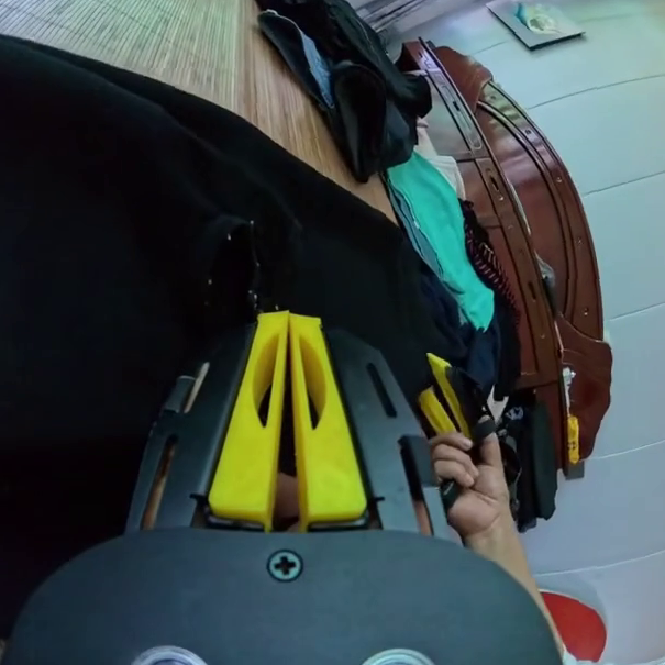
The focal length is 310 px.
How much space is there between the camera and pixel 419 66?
137.8cm

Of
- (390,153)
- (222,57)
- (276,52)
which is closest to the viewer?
(222,57)

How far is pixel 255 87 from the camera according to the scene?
0.875 ft

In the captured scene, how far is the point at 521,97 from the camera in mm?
1272

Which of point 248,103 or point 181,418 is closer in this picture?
point 181,418

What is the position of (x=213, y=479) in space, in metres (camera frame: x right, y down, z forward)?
(-0.027, 0.035, 0.064)

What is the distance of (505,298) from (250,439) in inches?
37.57

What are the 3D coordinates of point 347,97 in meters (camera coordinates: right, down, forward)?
(0.036, -0.350, 0.388)

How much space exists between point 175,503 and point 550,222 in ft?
5.228

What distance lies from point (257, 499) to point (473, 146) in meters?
1.641

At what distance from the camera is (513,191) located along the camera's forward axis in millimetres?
1175

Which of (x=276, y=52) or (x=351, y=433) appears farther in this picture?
(x=276, y=52)

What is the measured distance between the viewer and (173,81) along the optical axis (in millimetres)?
168

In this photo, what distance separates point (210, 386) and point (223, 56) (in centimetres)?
34.1

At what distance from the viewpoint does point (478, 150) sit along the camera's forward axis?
1.234m

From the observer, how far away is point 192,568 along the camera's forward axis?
42 mm

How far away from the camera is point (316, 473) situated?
69 mm

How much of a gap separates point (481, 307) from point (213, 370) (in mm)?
800

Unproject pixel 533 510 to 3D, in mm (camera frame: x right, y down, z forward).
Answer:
(607, 512, 728)

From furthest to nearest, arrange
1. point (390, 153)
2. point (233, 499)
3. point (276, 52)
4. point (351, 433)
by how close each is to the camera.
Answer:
point (390, 153)
point (276, 52)
point (351, 433)
point (233, 499)

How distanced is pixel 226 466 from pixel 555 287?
4.788 ft

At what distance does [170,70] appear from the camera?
0.167 metres

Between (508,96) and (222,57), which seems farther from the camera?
(508,96)
